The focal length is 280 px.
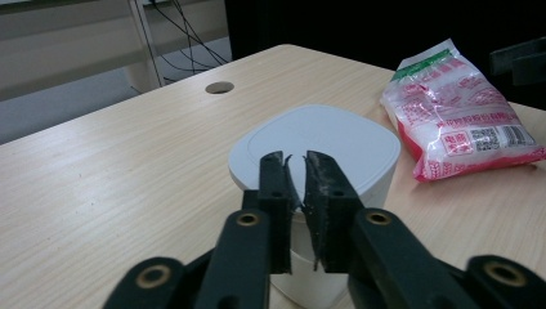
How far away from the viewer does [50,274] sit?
0.219 metres

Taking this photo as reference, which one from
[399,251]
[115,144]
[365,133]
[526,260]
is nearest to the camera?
[399,251]

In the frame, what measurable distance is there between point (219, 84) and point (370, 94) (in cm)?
25.3

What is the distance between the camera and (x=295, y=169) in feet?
0.410

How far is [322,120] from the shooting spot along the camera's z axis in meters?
0.168

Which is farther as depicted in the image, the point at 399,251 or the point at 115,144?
the point at 115,144

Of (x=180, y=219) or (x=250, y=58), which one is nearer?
(x=180, y=219)

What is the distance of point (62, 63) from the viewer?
4.374 ft

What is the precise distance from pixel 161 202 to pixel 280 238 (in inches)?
8.88

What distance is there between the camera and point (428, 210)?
0.254 metres

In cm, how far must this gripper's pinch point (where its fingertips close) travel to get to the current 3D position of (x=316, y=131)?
5.3

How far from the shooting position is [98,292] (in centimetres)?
20.7

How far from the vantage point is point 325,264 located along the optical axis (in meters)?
0.083

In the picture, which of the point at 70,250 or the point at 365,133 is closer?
the point at 365,133

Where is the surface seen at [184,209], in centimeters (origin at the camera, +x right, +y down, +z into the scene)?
(-8.5, 5.2, 26.8)

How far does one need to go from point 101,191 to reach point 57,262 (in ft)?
0.266

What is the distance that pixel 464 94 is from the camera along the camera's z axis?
0.308 metres

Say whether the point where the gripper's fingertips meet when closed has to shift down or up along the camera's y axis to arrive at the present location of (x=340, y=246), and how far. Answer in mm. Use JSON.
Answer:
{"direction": "down", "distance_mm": 19}

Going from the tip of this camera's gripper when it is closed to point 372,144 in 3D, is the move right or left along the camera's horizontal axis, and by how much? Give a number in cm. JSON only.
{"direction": "right", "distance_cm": 4.3}

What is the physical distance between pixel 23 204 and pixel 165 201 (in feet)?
0.481

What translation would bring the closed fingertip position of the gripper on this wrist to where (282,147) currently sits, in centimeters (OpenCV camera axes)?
(-0.5, -1.1, 3.1)

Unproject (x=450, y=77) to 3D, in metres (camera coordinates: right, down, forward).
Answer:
(0.216, -0.094, 0.340)

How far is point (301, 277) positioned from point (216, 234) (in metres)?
0.099

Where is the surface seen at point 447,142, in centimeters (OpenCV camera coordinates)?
(16.7, -1.2, 26.6)

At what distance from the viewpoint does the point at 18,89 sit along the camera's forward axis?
1.287 meters

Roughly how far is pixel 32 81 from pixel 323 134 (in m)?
1.662

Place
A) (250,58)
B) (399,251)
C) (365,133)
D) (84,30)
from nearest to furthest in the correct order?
(399,251) < (365,133) < (250,58) < (84,30)
